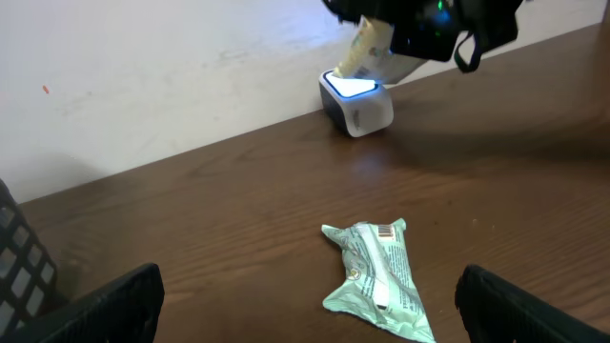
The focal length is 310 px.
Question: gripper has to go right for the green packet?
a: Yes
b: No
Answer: a

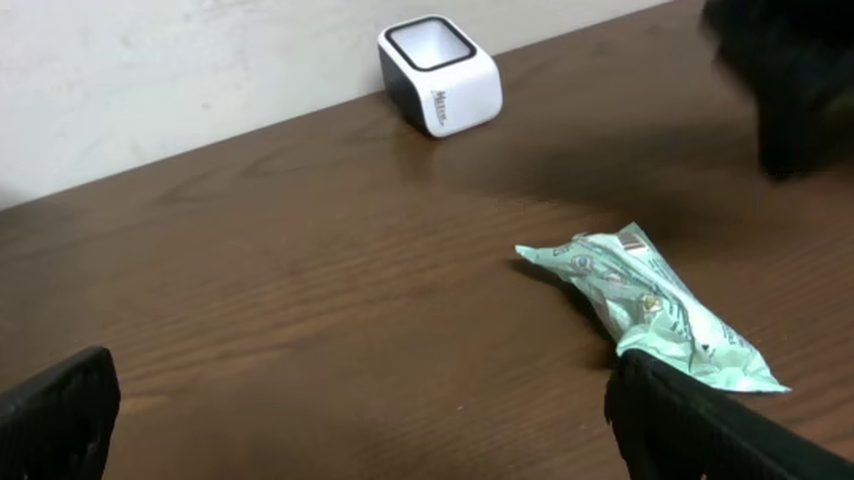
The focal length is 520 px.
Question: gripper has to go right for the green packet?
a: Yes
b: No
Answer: a

